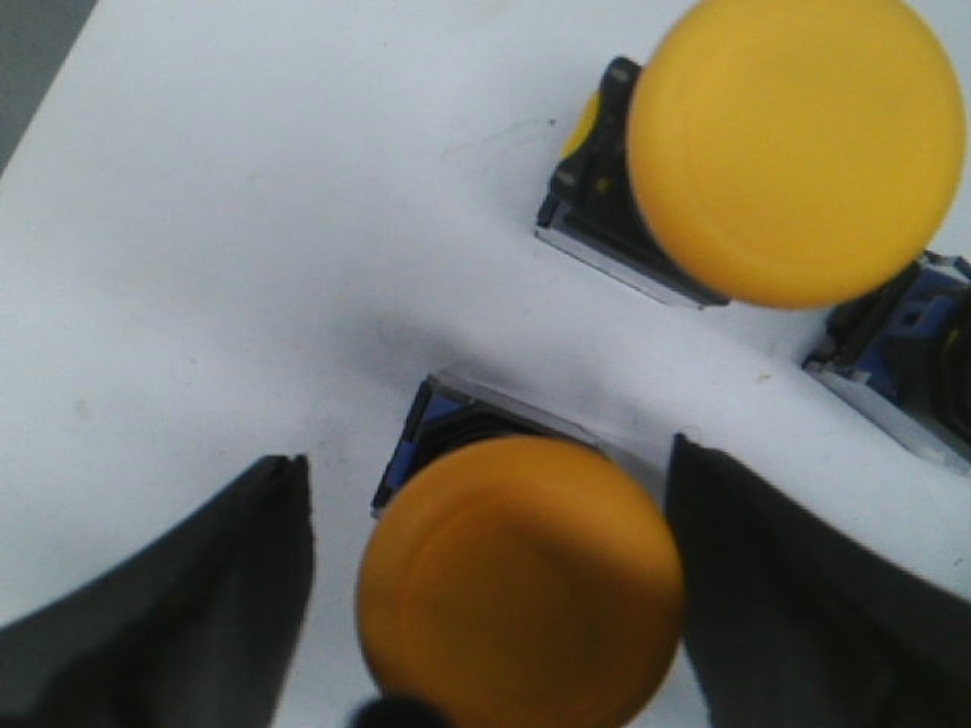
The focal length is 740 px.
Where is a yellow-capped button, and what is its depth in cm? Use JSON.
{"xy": [521, 587], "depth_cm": 8.6}
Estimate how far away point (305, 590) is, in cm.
11.3
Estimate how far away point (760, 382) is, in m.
0.165
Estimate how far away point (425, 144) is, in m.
0.157
